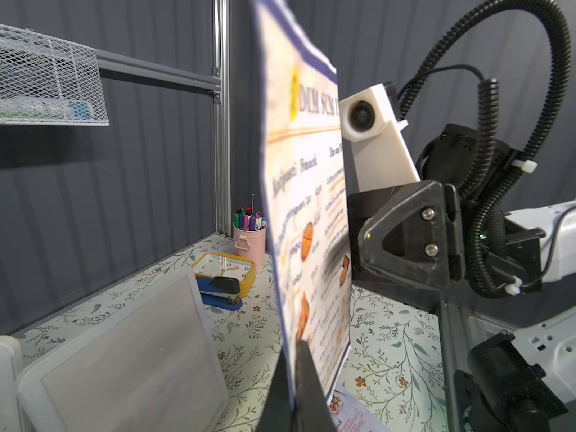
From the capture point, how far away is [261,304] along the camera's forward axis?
566 millimetres

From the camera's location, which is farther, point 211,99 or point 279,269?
point 211,99

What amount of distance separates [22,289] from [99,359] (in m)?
0.418

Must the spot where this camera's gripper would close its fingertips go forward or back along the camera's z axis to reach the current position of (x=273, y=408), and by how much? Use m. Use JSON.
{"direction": "back", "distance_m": 0.032}

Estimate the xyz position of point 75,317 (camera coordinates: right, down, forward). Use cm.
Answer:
(-42.1, 18.8, 49.0)

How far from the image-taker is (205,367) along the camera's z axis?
330mm

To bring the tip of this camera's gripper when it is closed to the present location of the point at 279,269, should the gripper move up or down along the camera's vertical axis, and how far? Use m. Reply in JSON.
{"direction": "up", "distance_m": 0.036}

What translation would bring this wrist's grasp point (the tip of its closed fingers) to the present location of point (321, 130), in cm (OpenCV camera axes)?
(1.1, -8.3, 0.2)

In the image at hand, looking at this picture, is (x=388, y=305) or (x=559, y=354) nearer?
(x=559, y=354)

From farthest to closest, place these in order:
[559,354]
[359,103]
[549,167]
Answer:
[549,167]
[559,354]
[359,103]

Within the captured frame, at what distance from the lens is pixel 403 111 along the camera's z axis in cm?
17.4

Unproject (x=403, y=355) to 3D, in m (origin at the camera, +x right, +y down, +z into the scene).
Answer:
(0.228, 0.256, 0.469)

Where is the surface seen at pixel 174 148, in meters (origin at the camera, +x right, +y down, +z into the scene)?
(-0.313, -0.176, 0.677)

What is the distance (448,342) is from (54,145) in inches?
33.88

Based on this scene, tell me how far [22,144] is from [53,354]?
0.414 metres

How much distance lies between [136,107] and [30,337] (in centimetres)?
46.8

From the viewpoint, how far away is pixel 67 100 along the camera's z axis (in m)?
0.367

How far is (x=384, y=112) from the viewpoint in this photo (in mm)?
168

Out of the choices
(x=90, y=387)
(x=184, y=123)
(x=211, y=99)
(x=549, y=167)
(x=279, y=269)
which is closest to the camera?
(x=279, y=269)

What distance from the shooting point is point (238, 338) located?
47.7cm

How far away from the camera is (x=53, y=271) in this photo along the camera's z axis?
0.502 meters

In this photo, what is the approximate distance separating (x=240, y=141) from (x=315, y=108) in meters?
0.745

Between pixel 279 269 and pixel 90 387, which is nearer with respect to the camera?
pixel 279 269

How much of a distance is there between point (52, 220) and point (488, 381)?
769 millimetres

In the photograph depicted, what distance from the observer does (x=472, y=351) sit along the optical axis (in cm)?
34.5

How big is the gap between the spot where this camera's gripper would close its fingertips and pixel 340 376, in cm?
40.0

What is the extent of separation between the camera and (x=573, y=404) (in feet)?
0.894
